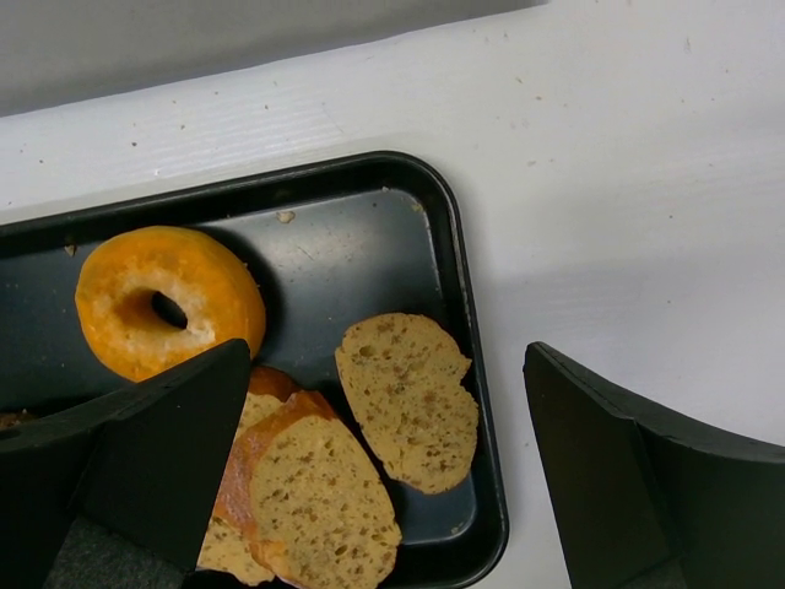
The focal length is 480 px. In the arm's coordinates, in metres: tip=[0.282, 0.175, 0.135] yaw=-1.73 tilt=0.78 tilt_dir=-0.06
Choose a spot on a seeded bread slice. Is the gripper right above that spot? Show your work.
Seeded bread slice: at (401, 367)
Spot straight below the gripper: (410, 315)
Error right in the image: about -0.004 m
Error up in the image: about -0.026 m
Image right, in the arm's axes = (cos(yaw), sin(yaw)) = (cos(-1.73), sin(-1.73)) = (-0.159, -0.987)
Image up, in the arm's axes = (-sin(yaw), cos(yaw)) = (0.987, -0.159)
Move = error right * image right + error up * image up = -0.004 * (-0.159, -0.987) + (-0.026) * (0.987, -0.159) = (-0.025, 0.008) m
Target = tip + move = (0.282, 0.175) + (-0.025, 0.008) = (0.257, 0.183) m
Distance to move = sqrt((-0.025)^2 + 0.008^2) = 0.026 m
Lined up (within 0.02 m)? 0.026 >= 0.02, so no
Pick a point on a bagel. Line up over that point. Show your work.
Bagel: at (178, 263)
Spot straight below the gripper: (410, 315)
Error right in the image: about -0.114 m
Error up in the image: about 0.025 m
Image right, in the arm's axes = (cos(yaw), sin(yaw)) = (cos(-1.73), sin(-1.73)) = (-0.159, -0.987)
Image up, in the arm's axes = (-sin(yaw), cos(yaw)) = (0.987, -0.159)
Move = error right * image right + error up * image up = -0.114 * (-0.159, -0.987) + 0.025 * (0.987, -0.159) = (0.043, 0.109) m
Target = tip + move = (0.282, 0.175) + (0.043, 0.109) = (0.325, 0.284) m
Distance to move = sqrt(0.043^2 + 0.109^2) = 0.117 m
Lined up before moving (within 0.02 m)? 0.117 >= 0.02, so no
